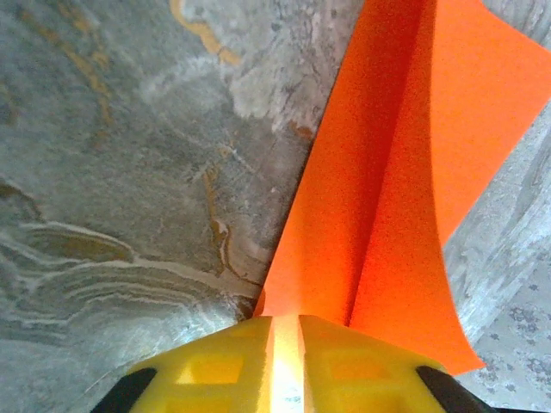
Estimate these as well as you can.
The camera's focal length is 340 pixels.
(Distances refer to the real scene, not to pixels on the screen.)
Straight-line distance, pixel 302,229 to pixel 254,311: 2.7 centimeters.
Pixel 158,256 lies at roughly 6.1 centimeters from the camera.
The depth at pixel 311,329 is 7.8 centimeters.
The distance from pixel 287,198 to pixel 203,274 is 2.5 centimeters.
